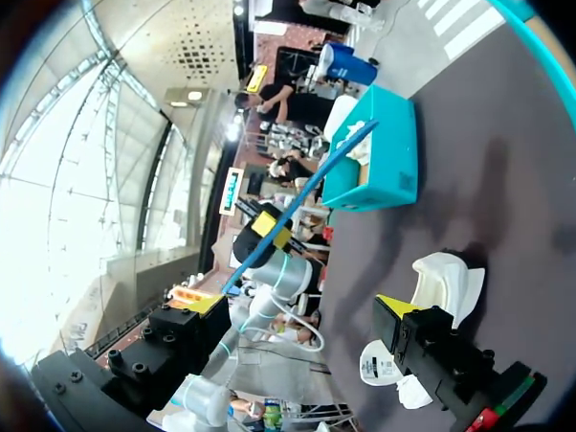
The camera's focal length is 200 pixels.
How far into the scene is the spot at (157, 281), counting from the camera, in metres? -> 5.053 m
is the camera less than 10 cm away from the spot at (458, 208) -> no
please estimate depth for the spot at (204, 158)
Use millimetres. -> 6468 mm
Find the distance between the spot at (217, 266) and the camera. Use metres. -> 7.224 m
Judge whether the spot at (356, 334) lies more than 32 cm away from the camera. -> yes
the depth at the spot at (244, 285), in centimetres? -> 307.2 cm
